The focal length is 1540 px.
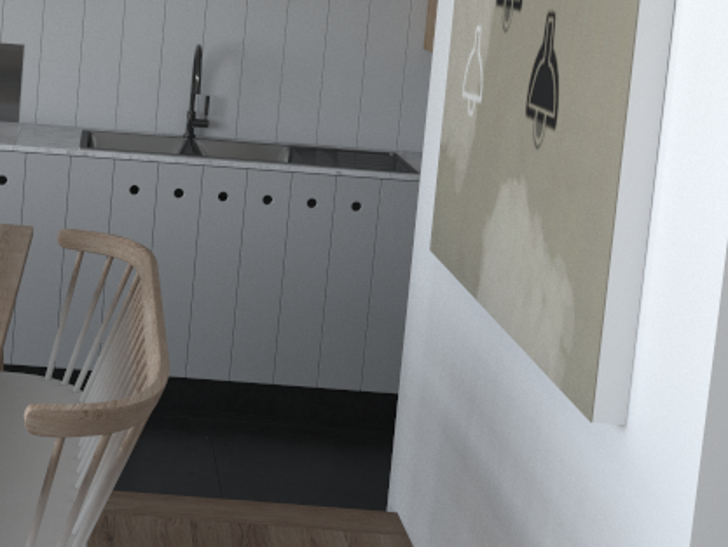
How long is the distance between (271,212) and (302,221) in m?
0.11

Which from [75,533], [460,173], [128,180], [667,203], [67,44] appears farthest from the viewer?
[67,44]

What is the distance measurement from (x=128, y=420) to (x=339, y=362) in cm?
309

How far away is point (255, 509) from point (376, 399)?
1.35 meters

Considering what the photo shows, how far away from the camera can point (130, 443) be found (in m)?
2.50

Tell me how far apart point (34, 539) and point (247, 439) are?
9.25ft

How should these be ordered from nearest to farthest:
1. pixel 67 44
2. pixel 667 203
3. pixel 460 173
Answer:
pixel 667 203
pixel 460 173
pixel 67 44

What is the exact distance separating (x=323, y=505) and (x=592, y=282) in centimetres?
225

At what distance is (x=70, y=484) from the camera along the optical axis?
9.86 ft

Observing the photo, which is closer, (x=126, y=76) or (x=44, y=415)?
(x=44, y=415)

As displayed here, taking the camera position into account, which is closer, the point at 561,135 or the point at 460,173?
the point at 561,135

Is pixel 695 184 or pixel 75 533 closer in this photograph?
pixel 695 184

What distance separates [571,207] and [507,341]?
65 cm

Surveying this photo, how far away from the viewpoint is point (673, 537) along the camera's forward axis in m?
2.45

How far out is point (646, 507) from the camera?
2.56 meters

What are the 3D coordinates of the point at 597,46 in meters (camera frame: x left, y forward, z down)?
(-0.39, 2.69, -0.39)

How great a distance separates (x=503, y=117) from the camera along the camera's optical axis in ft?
10.7

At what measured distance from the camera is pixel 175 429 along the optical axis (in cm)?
526

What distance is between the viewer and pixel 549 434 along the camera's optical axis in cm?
307

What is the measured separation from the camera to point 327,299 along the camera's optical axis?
545 cm

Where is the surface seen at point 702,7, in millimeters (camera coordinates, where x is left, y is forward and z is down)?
(-502, 2412, -401)

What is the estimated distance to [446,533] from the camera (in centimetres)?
384

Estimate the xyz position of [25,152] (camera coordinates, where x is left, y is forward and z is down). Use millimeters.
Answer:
(1144, 5172, -401)
